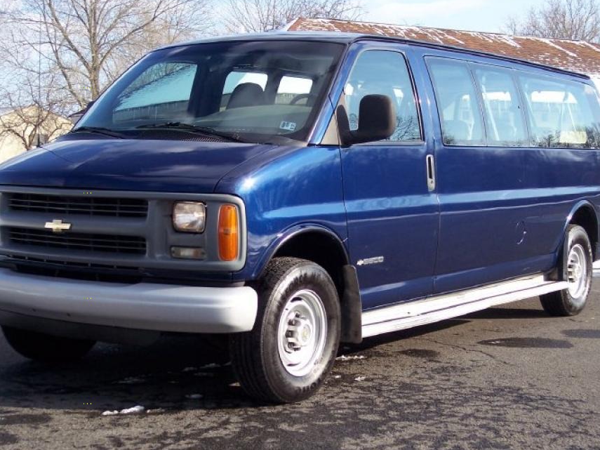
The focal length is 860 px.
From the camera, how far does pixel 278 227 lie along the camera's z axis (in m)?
4.61

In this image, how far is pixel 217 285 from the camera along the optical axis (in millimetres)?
4423

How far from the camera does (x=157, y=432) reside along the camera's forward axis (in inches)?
166

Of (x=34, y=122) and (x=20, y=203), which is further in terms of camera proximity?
(x=34, y=122)

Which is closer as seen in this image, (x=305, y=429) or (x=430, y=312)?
(x=305, y=429)

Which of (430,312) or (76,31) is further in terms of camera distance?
(76,31)

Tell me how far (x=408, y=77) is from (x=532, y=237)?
2.04m

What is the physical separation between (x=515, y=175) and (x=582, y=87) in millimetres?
2390

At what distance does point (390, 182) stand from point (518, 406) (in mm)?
1601

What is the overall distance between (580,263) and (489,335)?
1.72 metres

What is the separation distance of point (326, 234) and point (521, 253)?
8.76 feet

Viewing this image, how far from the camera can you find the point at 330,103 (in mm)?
5223

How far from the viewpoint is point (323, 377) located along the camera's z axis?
16.2 feet

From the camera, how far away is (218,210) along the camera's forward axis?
4333 millimetres

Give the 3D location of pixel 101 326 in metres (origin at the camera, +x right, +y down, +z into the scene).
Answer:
(-1.05, 0.53, 4.53)

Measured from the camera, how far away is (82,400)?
480 centimetres

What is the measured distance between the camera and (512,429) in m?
4.38

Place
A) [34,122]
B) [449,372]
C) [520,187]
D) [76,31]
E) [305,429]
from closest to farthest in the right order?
[305,429], [449,372], [520,187], [76,31], [34,122]

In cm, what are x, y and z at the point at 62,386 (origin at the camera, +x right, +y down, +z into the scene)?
(-141, 96, 513)

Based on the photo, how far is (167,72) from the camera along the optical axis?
5.92 metres

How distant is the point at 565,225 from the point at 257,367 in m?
4.27

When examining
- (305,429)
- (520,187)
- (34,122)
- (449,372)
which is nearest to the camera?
(305,429)

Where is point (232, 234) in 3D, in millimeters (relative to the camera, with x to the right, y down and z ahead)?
(-342, 50, 4353)
